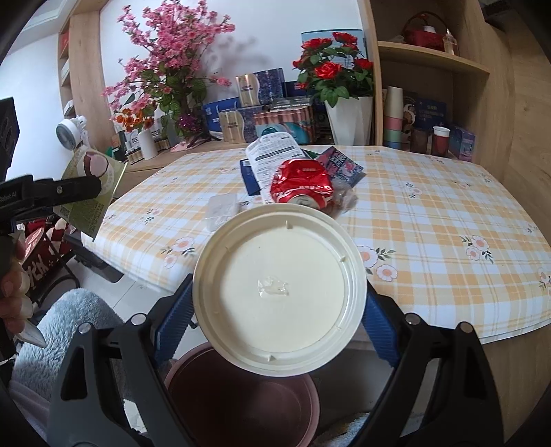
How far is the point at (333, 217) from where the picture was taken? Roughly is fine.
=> About 33 cm from the camera.
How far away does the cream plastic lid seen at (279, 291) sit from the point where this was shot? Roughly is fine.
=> It's about 11 cm away.
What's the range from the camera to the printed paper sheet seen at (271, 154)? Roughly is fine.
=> About 41 cm from the camera.
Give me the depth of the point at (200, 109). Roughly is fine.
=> Maybe 103 cm.
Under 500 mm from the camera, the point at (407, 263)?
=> Yep
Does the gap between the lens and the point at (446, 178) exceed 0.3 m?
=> Yep
